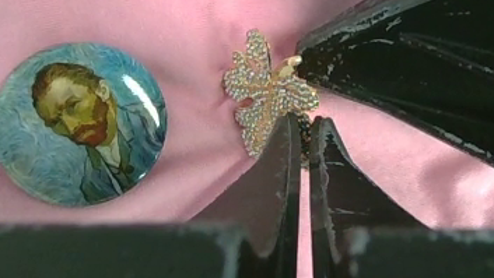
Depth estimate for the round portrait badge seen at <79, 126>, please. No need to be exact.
Close to 15 cm.
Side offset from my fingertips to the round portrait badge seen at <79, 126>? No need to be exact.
My estimate is 6 cm to the left.
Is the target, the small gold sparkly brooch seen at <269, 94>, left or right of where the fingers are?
Left, I think.
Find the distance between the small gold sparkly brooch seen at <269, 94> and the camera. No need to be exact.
It's about 16 cm away.
